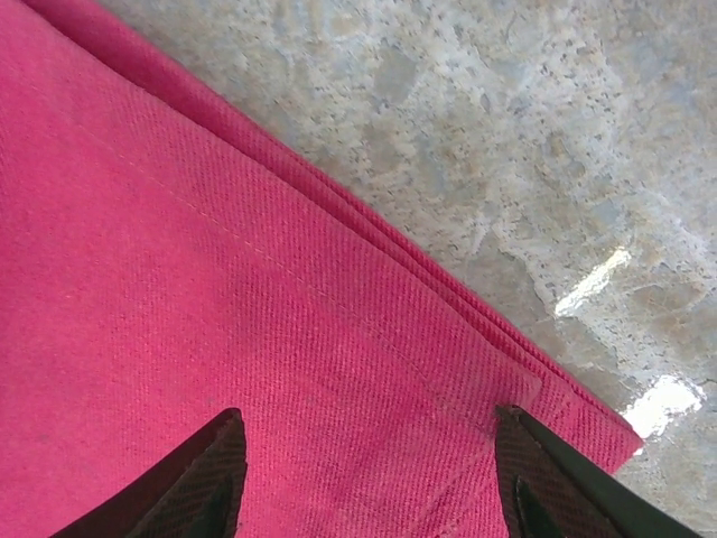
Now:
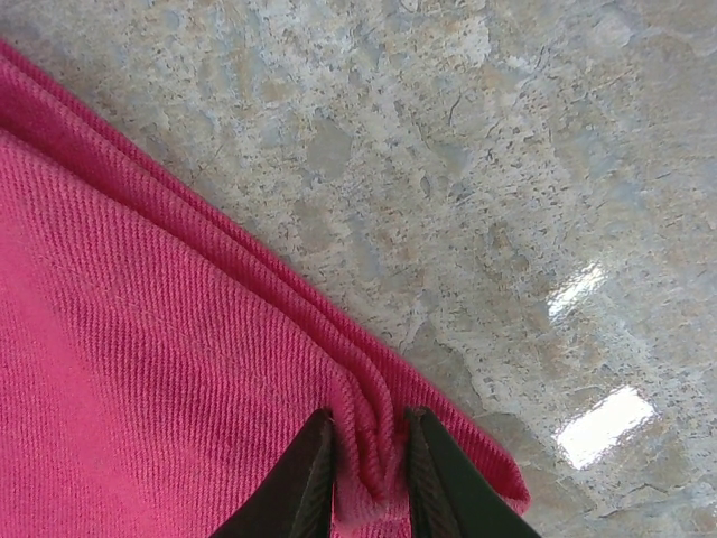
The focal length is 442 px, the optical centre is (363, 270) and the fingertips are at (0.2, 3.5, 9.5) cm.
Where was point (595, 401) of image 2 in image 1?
[655, 300]
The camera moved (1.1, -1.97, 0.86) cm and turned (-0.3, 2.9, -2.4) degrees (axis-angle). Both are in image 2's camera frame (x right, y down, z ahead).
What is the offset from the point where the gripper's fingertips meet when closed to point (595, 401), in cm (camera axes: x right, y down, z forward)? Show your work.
In image 1: (655, 300)
Lens distortion: small
With the camera's turn undone = (655, 300) rotated by (0.3, -2.9, 2.4) degrees = (622, 308)
Parallax in y = 308 - 401 = -93 px
Pixels from centre = 308 - 270 = 38 px
Depth = (focal length * move down - pixels from centre * move ahead) / parallax = (442 * (-1.97) - 38 * 0.86) / (-93) = (-870.74 - 32.68) / (-93) = -903.42 / (-93) = 9.7 cm
Right of the camera = (x - centre x) * depth / focal length = (595 - 363) * 9.7 / 442 = 5.1 cm
Down from the camera = (y - centre y) * depth / focal length = (401 - 270) * 9.7 / 442 = 2.9 cm
Offset = (right, down, depth) - fingertips = (5.1, 2.9, 9.7) - (0.2, 3.5, 9.5) = (4.9, -0.6, 0.2) cm
Would closing now pinch that exact spot? maybe
